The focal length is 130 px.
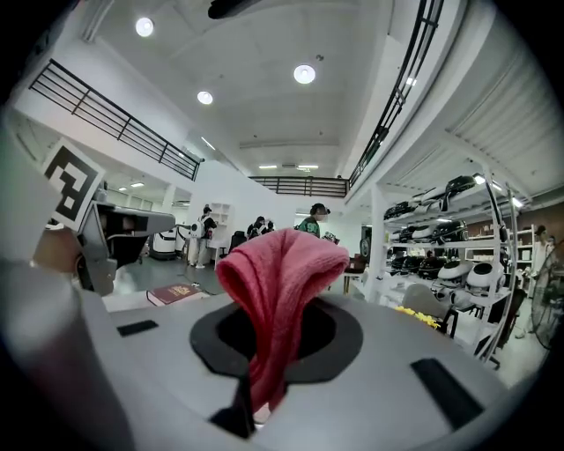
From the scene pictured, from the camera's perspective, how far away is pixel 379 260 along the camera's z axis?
2.022 meters

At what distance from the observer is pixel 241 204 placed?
372.7 centimetres

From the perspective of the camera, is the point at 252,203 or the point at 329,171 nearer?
the point at 252,203

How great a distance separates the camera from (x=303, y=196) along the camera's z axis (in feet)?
16.001

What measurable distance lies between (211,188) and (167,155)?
184.1 centimetres

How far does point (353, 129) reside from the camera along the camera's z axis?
12.431ft

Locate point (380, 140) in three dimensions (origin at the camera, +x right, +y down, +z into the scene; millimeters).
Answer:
(2253, -1824, 2357)

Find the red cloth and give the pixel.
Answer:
(279, 277)

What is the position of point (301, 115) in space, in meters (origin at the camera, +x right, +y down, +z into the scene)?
(0.767, -4.012, 4.310)

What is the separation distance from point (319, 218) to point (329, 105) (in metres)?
4.504

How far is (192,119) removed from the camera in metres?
4.051

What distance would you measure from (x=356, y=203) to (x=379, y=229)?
174.8cm

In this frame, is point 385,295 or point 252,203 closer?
point 385,295

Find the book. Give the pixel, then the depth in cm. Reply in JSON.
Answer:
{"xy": [177, 293], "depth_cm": 45.2}

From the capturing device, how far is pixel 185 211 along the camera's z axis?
6.311 m

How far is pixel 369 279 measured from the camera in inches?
82.26

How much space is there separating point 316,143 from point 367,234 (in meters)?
5.007

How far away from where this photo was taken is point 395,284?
1.667 meters

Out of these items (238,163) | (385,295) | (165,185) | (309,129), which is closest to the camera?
(385,295)
